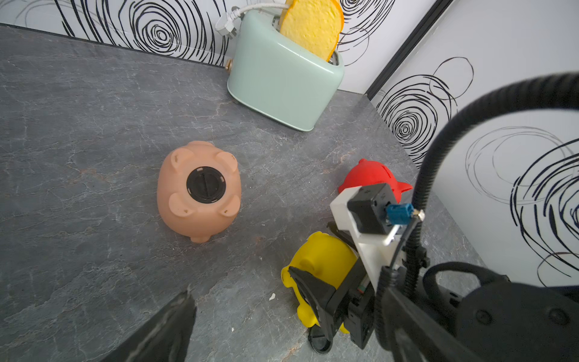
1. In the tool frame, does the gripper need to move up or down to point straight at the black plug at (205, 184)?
Down
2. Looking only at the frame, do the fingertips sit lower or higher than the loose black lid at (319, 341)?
Higher
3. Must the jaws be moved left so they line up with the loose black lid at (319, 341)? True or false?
False
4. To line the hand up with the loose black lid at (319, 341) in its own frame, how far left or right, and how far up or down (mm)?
45 mm right and 233 mm down
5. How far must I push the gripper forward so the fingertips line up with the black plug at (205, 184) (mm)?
Around 153 mm
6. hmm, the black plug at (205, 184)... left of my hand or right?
Left
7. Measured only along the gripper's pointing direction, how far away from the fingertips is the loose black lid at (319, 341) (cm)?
Around 10.1 cm
